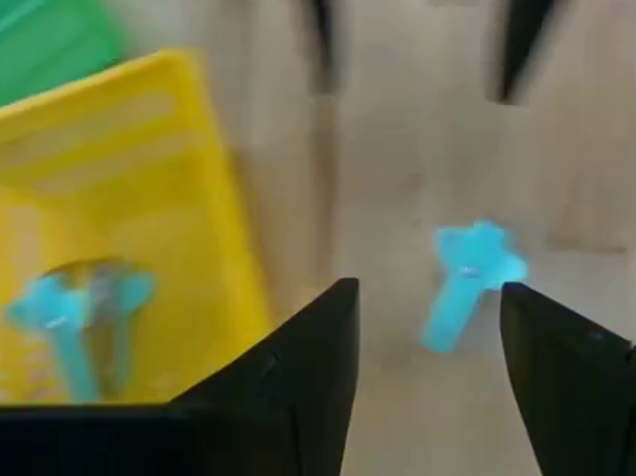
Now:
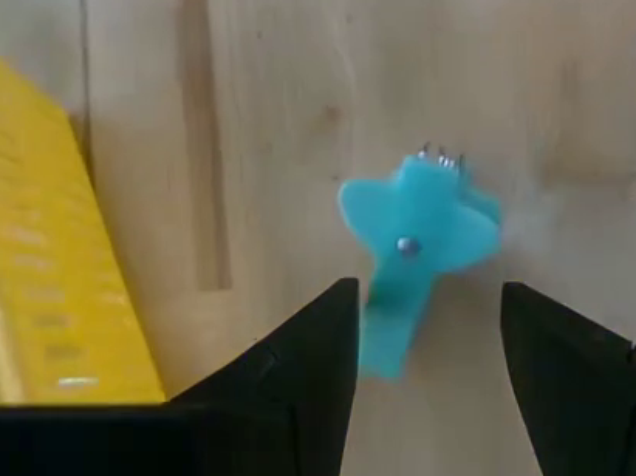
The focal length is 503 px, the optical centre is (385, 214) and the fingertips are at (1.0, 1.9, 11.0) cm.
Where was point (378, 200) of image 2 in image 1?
[462, 242]
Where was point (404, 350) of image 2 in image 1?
[457, 336]
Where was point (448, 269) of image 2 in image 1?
[492, 288]
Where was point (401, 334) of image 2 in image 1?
[461, 323]
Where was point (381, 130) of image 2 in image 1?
[447, 196]
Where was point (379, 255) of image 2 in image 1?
[452, 275]
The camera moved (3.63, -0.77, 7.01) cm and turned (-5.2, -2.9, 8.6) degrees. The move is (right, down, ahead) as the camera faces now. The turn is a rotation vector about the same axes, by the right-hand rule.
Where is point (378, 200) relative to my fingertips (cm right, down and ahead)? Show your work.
Match in image 1: (462, 242)
Lens distortion: small
Corrected for the turn = (462, 242) rotated by (5.2, 2.9, -8.6) degrees = (488, 183)
Shift in x = 488 - 378 = 110 px
Pixels from centre = 488 - 385 = 103 px
Depth = (focal length * move right - pixels from centre * move ahead) / shift = (503 * 3.63 - 103 * 7.01) / 110 = (1825.89 - 722.03) / 110 = 1103.86 / 110 = 10.0 cm
Right of the camera = (x - centre x) * depth / focal length = (378 - 385) * 10.0 / 503 = -0.1 cm
Down from the camera = (y - centre y) * depth / focal length = (200 - 214) * 10.0 / 503 = -0.3 cm
Offset = (right, down, depth) - fingertips = (-0.1, -0.3, 10.0) - (1.0, 1.9, 11.0) = (-1.1, -2.2, -1.0) cm
Between the fingers? no
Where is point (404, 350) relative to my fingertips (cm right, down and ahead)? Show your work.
Match in image 1: (457, 336)
Lens distortion: small
Corrected for the turn = (457, 336) rotated by (5.2, 2.9, -8.6) degrees = (496, 276)
Shift in x = 496 - 404 = 92 px
Pixels from centre = 496 - 385 = 111 px
Depth = (focal length * move right - pixels from centre * move ahead) / shift = (503 * 3.63 - 111 * 7.01) / 92 = (1825.89 - 778.11) / 92 = 1047.78 / 92 = 11.4 cm
Right of the camera = (x - centre x) * depth / focal length = (404 - 385) * 11.4 / 503 = 0.4 cm
Down from the camera = (y - centre y) * depth / focal length = (350 - 214) * 11.4 / 503 = 3.1 cm
Offset = (right, down, depth) - fingertips = (0.4, 3.1, 11.4) - (1.0, 1.9, 11.0) = (-0.6, 1.2, 0.4) cm
Between the fingers? maybe
